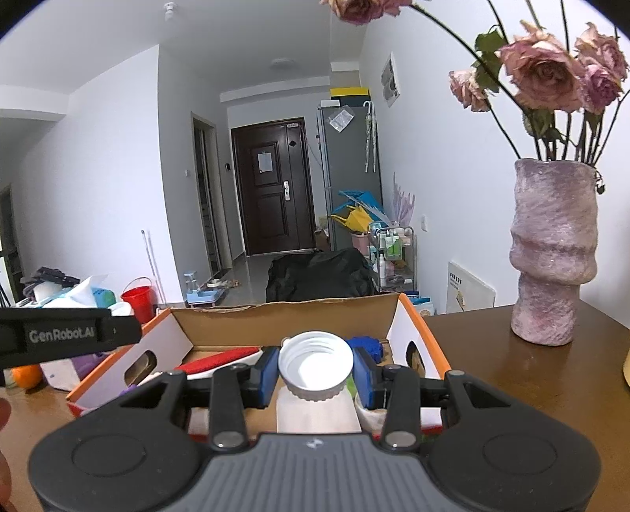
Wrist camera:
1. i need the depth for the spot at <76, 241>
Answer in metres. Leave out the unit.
2.36
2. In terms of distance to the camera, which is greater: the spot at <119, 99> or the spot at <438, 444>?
spot at <119, 99>
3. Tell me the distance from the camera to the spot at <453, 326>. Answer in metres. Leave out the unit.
0.40
